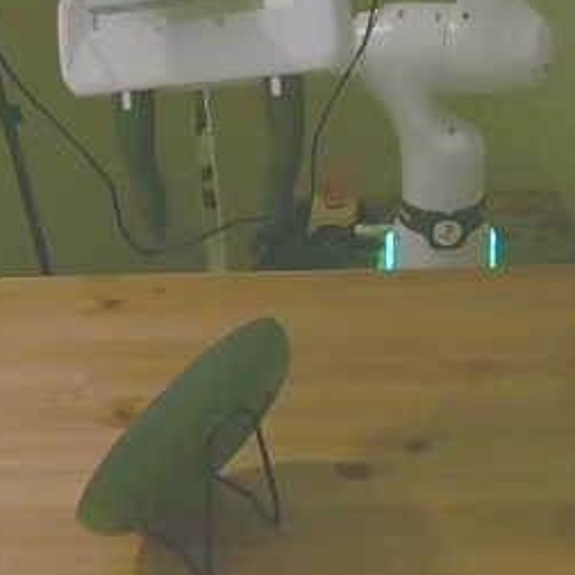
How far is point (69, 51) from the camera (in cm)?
58.5
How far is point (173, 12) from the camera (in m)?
0.552
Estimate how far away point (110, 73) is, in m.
0.577
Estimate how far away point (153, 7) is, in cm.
55.9
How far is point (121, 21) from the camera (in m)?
0.567
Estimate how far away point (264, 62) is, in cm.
53.6
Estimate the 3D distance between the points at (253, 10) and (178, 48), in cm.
5.6
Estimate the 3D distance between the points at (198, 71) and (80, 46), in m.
0.089
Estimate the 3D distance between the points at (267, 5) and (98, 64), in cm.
12.5
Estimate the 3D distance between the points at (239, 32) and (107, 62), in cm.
9.7
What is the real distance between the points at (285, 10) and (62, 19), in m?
0.158
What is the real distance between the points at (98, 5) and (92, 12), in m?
0.007
